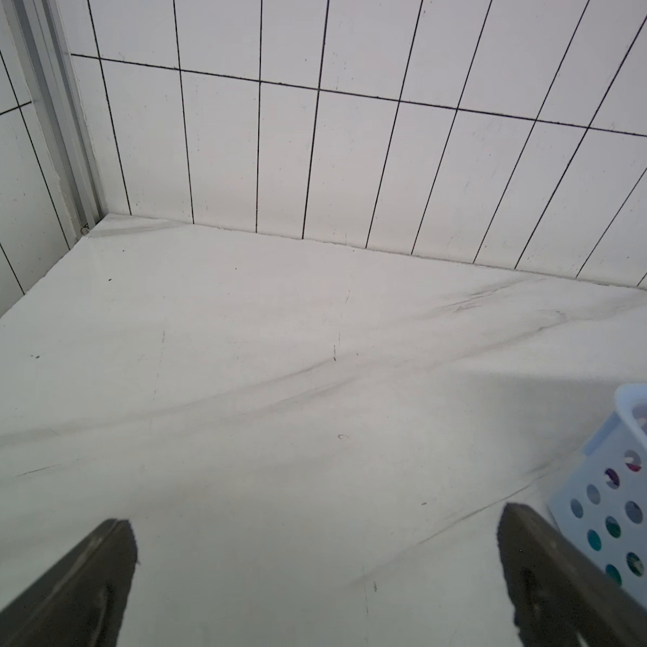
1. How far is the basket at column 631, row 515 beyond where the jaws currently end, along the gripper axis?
0.049 m
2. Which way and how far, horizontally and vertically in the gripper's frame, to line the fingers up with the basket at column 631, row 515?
right by 0.156 m, down by 0.061 m
